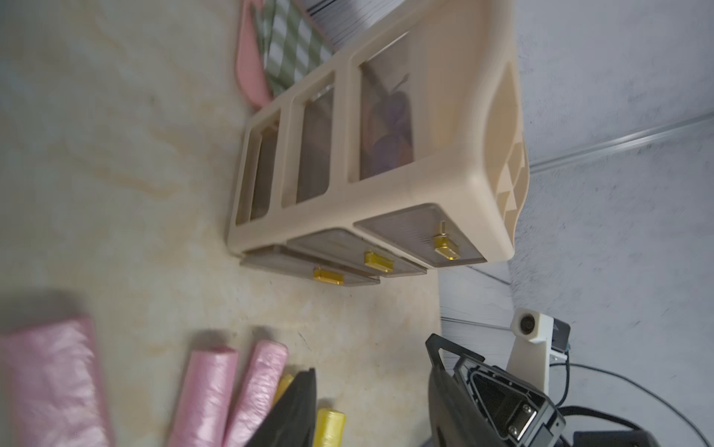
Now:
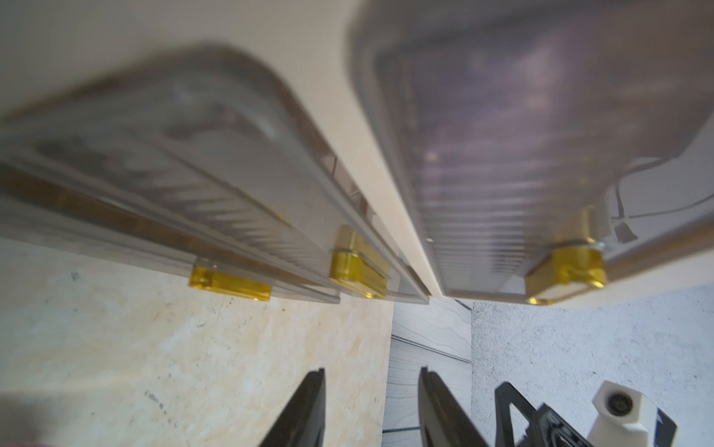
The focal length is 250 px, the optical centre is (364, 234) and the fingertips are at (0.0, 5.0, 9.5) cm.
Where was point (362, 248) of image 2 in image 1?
[375, 251]
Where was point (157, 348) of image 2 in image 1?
[299, 313]
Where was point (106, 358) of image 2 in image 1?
[284, 315]
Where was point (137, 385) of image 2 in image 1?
[294, 328]
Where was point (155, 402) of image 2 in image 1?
[302, 338]
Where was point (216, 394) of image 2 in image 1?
[325, 339]
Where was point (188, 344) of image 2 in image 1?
[310, 312]
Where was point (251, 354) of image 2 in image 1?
[337, 320]
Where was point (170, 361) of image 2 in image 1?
[304, 319]
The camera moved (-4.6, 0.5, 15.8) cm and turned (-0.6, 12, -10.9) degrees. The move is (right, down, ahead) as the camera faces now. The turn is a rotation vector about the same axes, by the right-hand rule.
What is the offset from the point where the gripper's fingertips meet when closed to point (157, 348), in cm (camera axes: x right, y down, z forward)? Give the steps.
Same point in image 1: (299, 313)
Lens distortion: small
With the camera's turn undone = (299, 313) rotated by (0.6, -12, 10.9) degrees = (224, 297)
Disparity in x = 224 - 157 = 67 px
Pixels from centre = 224 - 364 = -140 px
Depth = (focal length * move right - pixels from centre * move ahead) / disparity = (250 * (-4.6) - (-140) * 15.8) / 67 = (-1150 - (-2212)) / 67 = 1062 / 67 = 15.9 cm
Right of the camera: about -13.2 cm
Down from the camera: about 6.7 cm
From the fingertips = (right, down, depth) - fingertips = (-13.2, 6.7, 15.9) - (0.0, 5.0, 9.5) = (-13.2, 1.7, 6.4) cm
Between the fingers? no
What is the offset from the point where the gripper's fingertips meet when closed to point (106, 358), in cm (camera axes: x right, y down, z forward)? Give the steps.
Same point in image 1: (284, 315)
Lens distortion: small
With the camera's turn undone = (284, 315) rotated by (0.6, -12, 10.9) degrees = (206, 297)
Disparity in x = 206 - 106 = 100 px
Pixels from centre = 206 - 364 = -158 px
Depth = (focal length * move right - pixels from centre * move ahead) / disparity = (250 * (-4.6) - (-158) * 15.8) / 100 = (-1150 - (-2496.4)) / 100 = 1346.4 / 100 = 13.5 cm
Right of the camera: about -14.0 cm
Down from the camera: about 6.2 cm
From the fingertips = (right, down, depth) - fingertips = (-14.0, 6.2, 13.5) - (0.0, 5.0, 9.5) = (-14.0, 1.2, 4.0) cm
Between the fingers? no
